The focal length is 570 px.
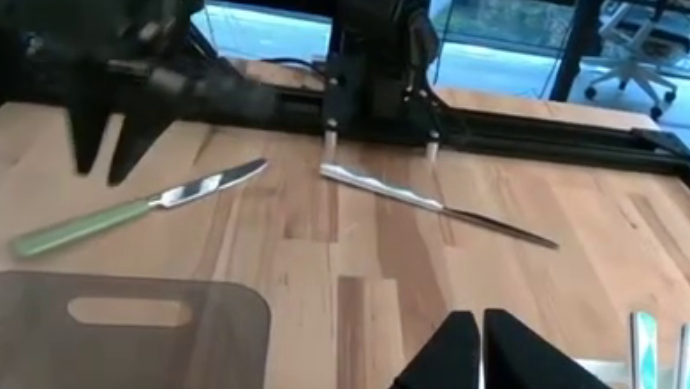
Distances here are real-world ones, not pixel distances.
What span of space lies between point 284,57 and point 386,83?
212 millimetres

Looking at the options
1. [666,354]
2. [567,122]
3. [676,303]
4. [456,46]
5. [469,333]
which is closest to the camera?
[469,333]

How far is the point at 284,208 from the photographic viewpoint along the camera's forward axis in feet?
1.632

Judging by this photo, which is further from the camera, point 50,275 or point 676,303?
point 676,303

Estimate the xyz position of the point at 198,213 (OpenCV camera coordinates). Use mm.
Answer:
(-115, 17, 477)

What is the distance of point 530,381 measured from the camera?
7.0 centimetres

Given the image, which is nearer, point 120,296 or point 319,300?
point 120,296

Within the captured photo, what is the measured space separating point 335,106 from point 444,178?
0.454ft

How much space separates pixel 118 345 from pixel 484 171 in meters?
0.401

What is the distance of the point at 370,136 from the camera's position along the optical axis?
23.99 inches

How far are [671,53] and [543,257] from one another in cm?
321.9

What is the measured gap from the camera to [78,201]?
0.473 m

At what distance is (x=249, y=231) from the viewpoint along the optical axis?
0.464 metres

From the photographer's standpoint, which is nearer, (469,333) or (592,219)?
(469,333)

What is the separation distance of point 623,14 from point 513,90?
753 millimetres

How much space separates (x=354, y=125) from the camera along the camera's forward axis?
0.609 m

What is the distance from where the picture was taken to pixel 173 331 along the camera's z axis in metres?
0.305

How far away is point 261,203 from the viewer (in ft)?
1.635

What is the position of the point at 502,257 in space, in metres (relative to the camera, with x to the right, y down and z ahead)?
(0.133, 0.053, 0.468)

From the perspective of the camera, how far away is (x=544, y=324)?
0.406 meters

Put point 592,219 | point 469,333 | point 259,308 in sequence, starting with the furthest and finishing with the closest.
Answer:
point 592,219, point 259,308, point 469,333

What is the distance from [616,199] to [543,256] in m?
0.159

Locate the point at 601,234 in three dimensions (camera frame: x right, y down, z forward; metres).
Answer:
(0.244, 0.038, 0.515)
